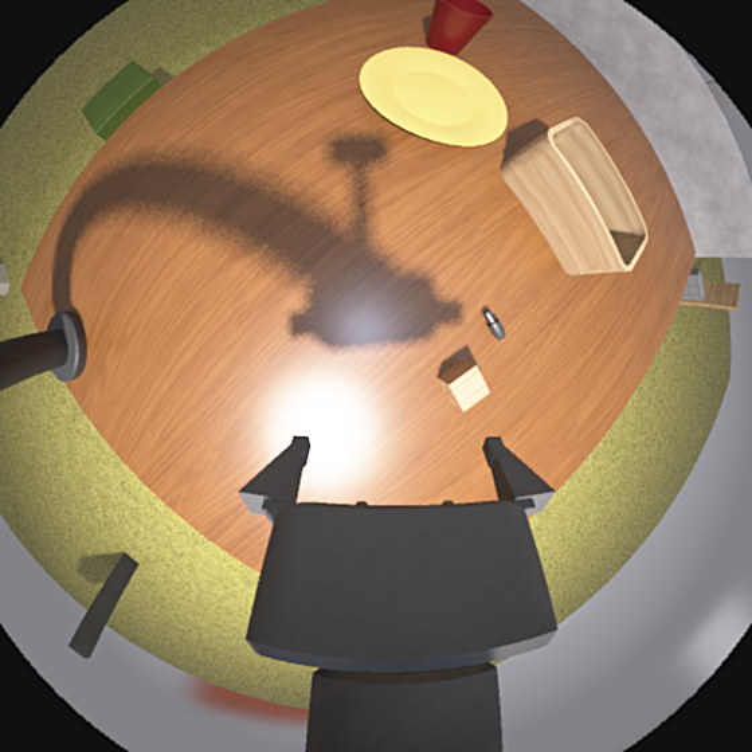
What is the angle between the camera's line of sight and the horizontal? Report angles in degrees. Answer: About 75 deg
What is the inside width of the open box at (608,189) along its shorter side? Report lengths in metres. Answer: About 0.091 meters
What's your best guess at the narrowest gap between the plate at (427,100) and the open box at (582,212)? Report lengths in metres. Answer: About 0.028 meters
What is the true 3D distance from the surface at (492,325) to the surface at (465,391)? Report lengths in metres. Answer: About 0.076 meters
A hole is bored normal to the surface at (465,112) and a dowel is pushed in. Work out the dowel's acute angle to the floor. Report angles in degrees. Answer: About 89 deg
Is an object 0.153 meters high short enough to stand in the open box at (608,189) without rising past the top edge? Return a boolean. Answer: False
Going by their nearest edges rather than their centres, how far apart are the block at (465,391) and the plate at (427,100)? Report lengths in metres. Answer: About 0.232 meters
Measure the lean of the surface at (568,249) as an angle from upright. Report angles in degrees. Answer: About 0 deg
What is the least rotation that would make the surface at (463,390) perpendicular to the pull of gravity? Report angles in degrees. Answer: About 0 deg
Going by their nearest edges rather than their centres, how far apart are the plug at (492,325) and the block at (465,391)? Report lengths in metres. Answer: About 0.043 meters
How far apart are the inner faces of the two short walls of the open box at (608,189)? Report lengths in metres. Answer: About 0.156 meters
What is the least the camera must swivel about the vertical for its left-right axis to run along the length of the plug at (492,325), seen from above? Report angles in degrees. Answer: About 51 deg
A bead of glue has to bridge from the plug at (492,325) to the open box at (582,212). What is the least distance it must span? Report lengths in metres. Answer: About 0.129 meters
